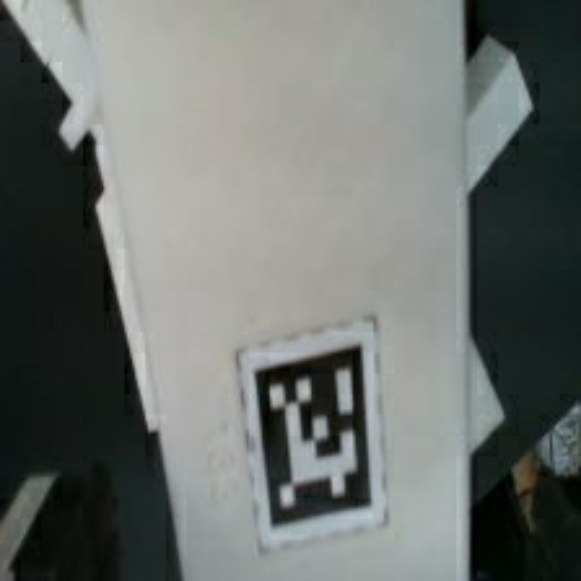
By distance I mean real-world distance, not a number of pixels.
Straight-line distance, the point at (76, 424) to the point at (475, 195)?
Straight line: 0.272 m.
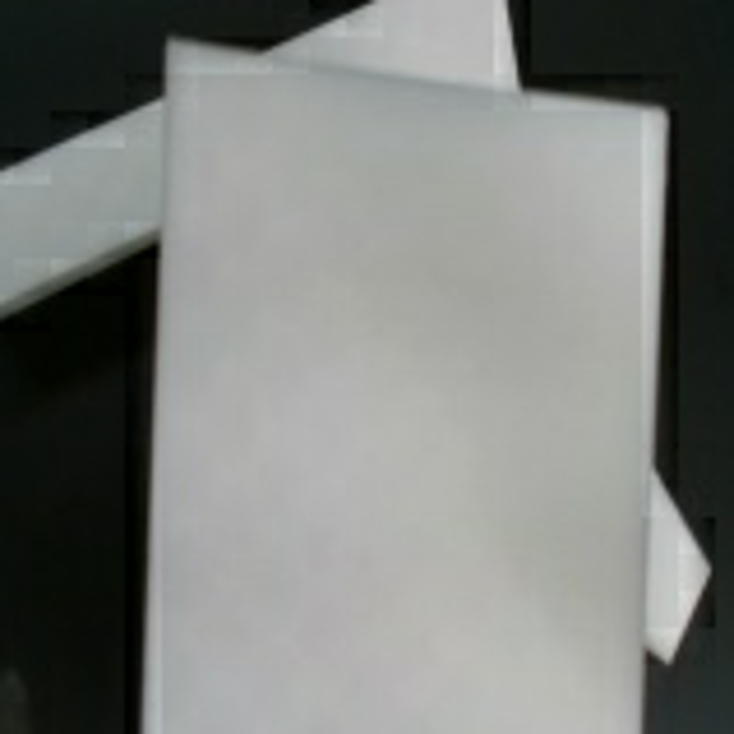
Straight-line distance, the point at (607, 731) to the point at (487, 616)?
Straight line: 0.015 m.
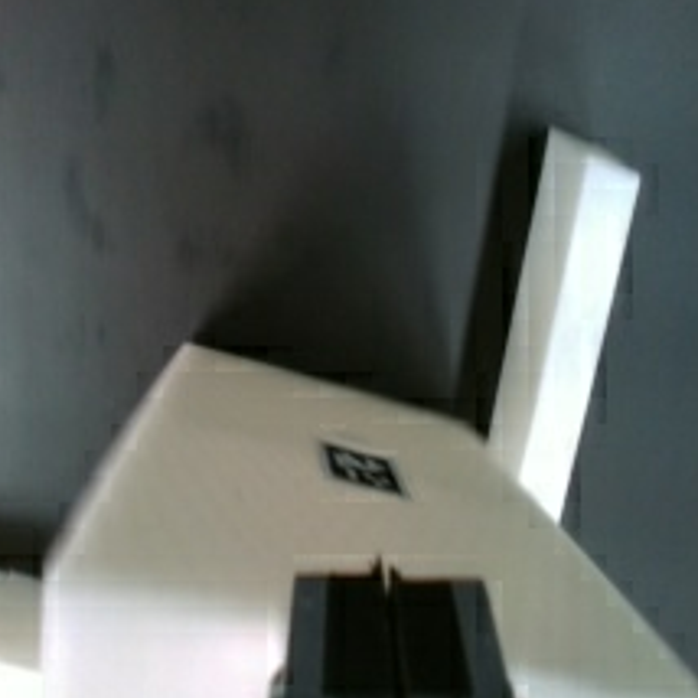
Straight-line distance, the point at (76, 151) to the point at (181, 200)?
Straight line: 0.037 m.
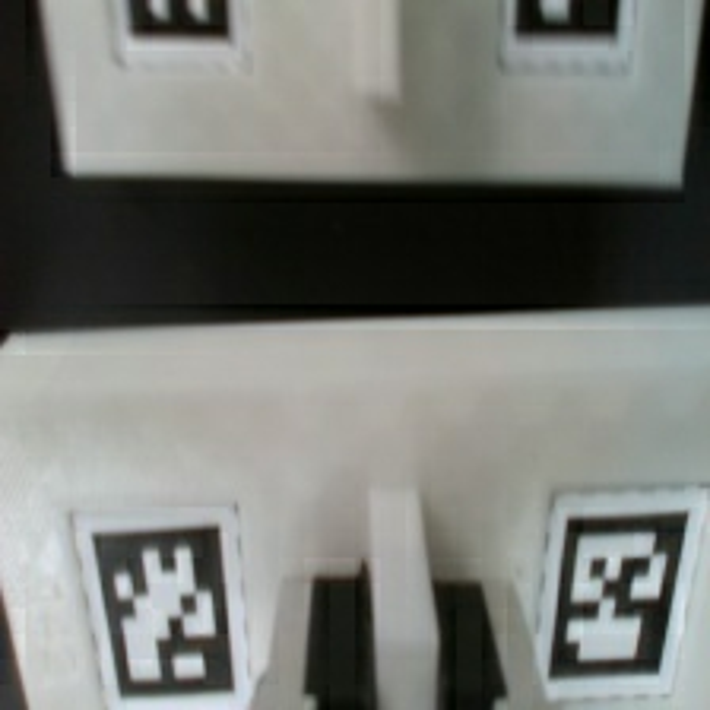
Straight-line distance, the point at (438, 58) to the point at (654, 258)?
Straight line: 0.060 m.
